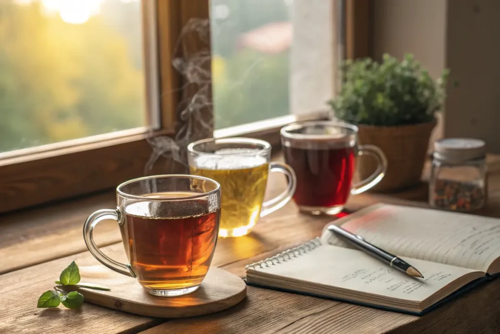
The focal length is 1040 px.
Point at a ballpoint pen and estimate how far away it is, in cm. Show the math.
Pixel: (376, 252)
Edge pixels: (329, 226), (423, 277)
Apparent size = √((423 - 329)² + (277 - 226)²) = 107 px
True size ≈ 9.4 cm
Depth = focal length × true size / apparent size = 1040 × 9.4 / 107 = 91.4 cm
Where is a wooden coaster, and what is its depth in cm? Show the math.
Pixel: (163, 307)
Edge pixels: (71, 289), (244, 297)
Apparent size = √((244 - 71)² + (297 - 289)²) = 173 px
True size ≈ 13.9 cm
Depth = focal length × true size / apparent size = 1040 × 13.9 / 173 = 83.6 cm
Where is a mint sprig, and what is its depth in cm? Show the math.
Pixel: (64, 295)
Edge pixels: (36, 306), (103, 285)
Apparent size = √((103 - 36)² + (306 - 285)²) = 70 px
True size ≈ 5.6 cm
Depth = focal length × true size / apparent size = 1040 × 5.6 / 70 = 83.2 cm
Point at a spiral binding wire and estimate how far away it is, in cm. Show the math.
Pixel: (287, 254)
Edge pixels: (245, 268), (320, 242)
Apparent size = √((320 - 245)² + (268 - 242)²) = 79 px
True size ≈ 7.1 cm
Depth = focal length × true size / apparent size = 1040 × 7.1 / 79 = 93.5 cm
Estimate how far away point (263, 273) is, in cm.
87.9
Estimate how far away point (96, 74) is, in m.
1.189
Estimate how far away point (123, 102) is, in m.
1.222
